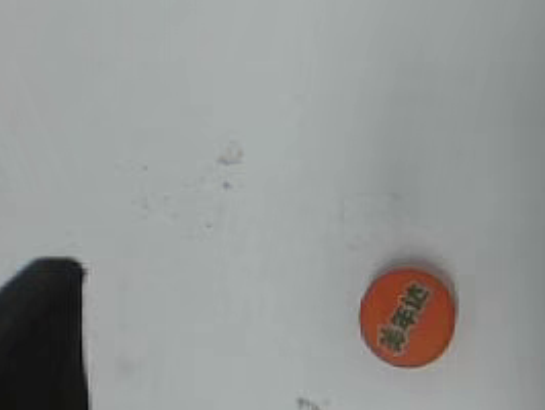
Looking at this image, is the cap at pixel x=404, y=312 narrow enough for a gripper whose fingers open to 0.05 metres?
yep

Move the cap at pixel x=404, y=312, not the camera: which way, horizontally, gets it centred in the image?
left

